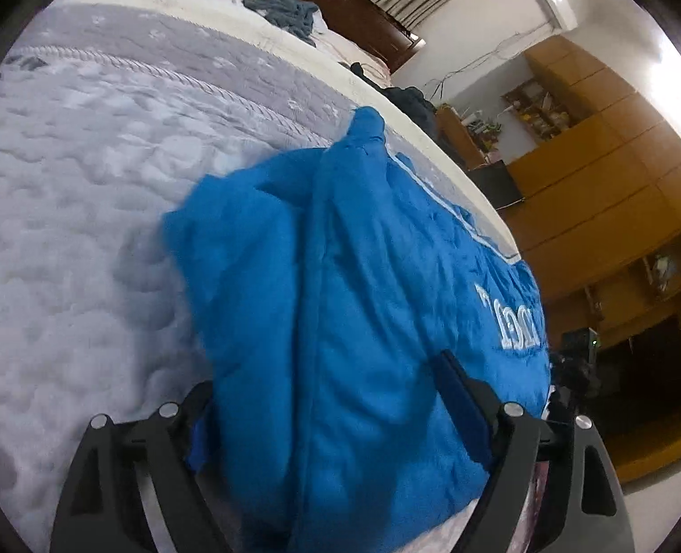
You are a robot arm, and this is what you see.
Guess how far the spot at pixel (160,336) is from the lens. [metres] 0.090
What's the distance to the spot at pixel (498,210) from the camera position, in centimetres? 176.4
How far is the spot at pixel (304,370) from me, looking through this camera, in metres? 0.082
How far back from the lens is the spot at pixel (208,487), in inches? 3.0
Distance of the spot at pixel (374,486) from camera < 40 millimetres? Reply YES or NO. NO
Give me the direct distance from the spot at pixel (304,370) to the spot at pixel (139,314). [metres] 0.071
